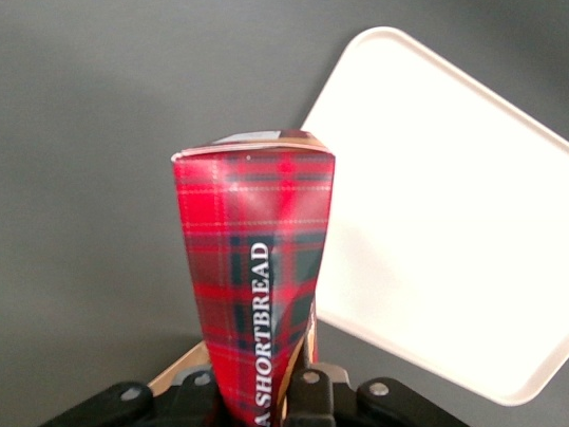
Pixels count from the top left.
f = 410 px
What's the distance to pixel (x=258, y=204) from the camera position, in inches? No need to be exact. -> 4 inches
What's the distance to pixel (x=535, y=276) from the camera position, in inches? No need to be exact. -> 17 inches
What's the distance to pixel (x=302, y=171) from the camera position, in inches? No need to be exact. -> 4 inches
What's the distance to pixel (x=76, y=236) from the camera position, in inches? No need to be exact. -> 16 inches
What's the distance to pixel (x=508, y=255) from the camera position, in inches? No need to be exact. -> 16 inches
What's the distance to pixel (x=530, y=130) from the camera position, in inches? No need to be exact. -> 15 inches
